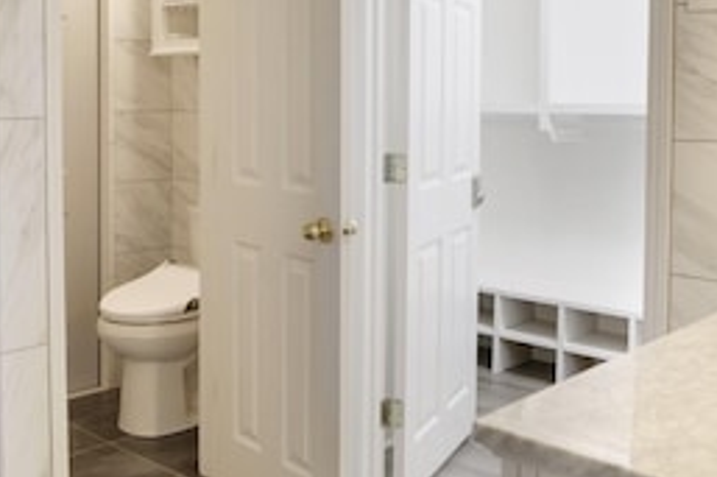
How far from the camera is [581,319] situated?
4250 mm

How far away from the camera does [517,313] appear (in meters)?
4.41

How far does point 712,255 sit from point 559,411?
109cm

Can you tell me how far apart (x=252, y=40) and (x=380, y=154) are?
20.4 inches

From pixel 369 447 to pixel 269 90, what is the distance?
1.13 metres

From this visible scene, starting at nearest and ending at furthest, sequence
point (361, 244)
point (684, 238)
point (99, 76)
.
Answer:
point (684, 238) < point (361, 244) < point (99, 76)

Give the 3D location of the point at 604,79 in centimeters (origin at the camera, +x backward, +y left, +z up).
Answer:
(-409, -102, 69)

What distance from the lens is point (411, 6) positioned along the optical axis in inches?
110

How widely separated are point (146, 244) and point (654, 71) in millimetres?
2387

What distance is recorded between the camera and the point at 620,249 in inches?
165

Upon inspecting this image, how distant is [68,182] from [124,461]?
3.80 feet

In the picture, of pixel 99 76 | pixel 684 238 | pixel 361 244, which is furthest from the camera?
pixel 99 76

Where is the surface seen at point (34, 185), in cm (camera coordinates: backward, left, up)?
(-242, 88, 14)

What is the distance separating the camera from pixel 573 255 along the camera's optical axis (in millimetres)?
4309

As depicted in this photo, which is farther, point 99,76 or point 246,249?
point 99,76

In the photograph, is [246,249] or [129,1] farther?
[129,1]

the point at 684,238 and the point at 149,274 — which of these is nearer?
the point at 684,238

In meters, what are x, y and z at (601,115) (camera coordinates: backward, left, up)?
(-4.08, -1.00, 0.53)

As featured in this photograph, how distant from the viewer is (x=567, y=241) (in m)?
4.32

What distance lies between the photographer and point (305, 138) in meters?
2.58

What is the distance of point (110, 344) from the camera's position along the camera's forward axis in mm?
3418

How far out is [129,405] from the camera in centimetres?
351

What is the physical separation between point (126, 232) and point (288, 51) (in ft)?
5.16
